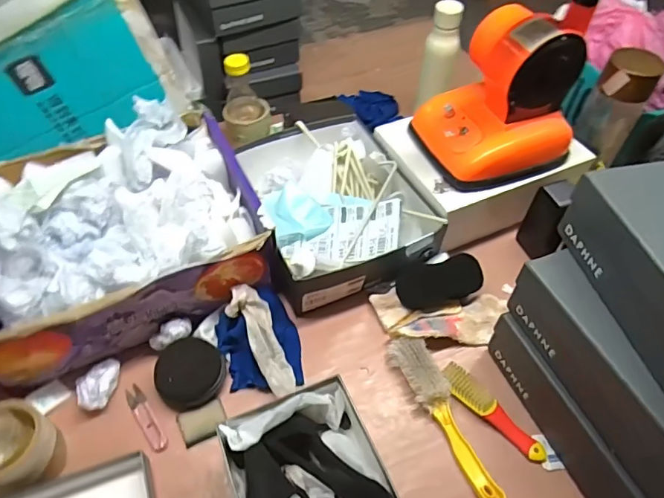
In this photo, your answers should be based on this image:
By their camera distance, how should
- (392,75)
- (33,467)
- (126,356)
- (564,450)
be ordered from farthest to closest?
(392,75) → (126,356) → (564,450) → (33,467)

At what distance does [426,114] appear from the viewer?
80.2 cm

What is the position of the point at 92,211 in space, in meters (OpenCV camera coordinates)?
(-0.345, -0.054, 0.701)

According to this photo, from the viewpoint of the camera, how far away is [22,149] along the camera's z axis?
736 millimetres

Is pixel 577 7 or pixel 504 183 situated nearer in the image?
pixel 577 7

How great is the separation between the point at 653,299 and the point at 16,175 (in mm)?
844

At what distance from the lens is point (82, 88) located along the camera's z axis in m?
0.73

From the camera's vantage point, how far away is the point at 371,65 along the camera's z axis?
117.4cm

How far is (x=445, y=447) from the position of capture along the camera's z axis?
62.2 centimetres

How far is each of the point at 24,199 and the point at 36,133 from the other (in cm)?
10.2

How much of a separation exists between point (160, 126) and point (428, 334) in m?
0.51

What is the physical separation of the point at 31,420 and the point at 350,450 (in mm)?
369

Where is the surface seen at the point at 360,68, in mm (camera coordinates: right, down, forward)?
(69, -434, 1174)

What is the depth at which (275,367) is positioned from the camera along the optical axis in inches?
25.92

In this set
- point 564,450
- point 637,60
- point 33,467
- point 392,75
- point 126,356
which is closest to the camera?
point 33,467

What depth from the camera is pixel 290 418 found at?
1.934ft

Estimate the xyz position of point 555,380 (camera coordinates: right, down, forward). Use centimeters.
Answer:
(26.5, 15.6, 58.6)

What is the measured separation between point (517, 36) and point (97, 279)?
2.087ft

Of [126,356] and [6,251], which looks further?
[126,356]

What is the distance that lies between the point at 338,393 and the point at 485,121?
0.45 metres

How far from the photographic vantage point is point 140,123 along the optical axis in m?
0.74

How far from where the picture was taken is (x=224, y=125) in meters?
0.89
